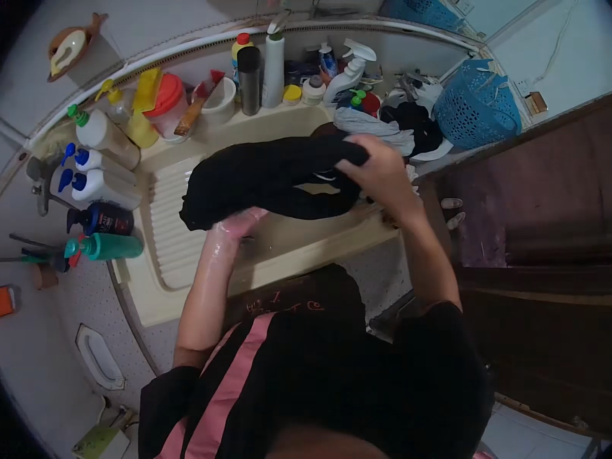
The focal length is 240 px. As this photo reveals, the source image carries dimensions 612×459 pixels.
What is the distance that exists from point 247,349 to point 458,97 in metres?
0.91

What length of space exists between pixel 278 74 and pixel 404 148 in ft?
1.31

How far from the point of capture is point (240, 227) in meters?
0.37

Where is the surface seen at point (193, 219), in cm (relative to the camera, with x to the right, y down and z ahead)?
(-19.1, -1.6, 36.5)

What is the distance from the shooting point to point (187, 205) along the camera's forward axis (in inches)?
14.21

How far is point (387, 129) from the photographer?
552 mm

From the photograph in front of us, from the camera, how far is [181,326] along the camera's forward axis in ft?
1.11

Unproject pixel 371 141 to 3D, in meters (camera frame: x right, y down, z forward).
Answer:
(0.083, -0.113, 0.280)

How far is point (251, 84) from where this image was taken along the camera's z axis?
1.595ft

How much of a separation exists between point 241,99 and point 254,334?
0.56m

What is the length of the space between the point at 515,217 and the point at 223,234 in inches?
101.07

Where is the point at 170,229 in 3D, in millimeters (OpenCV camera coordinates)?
(-373, 1, 567)

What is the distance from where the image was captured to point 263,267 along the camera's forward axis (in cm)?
56.3

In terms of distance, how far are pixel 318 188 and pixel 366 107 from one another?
42.8 cm

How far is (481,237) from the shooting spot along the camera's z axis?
158.5cm

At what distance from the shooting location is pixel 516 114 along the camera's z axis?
1.842 ft

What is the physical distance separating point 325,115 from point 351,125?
6.24 inches

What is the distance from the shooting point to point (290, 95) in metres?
0.60
